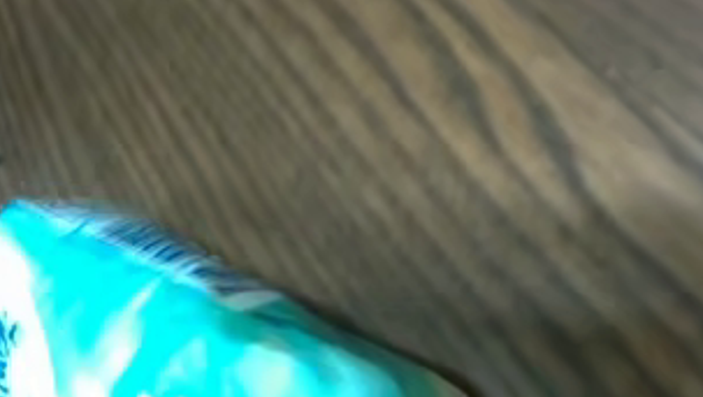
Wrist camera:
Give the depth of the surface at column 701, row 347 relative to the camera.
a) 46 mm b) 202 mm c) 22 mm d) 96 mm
d

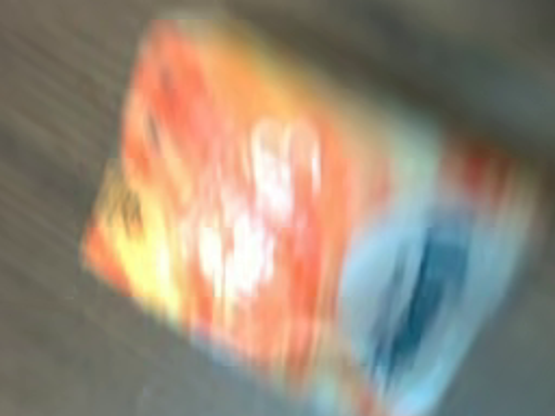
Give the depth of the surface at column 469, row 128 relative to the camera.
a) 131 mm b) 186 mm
a

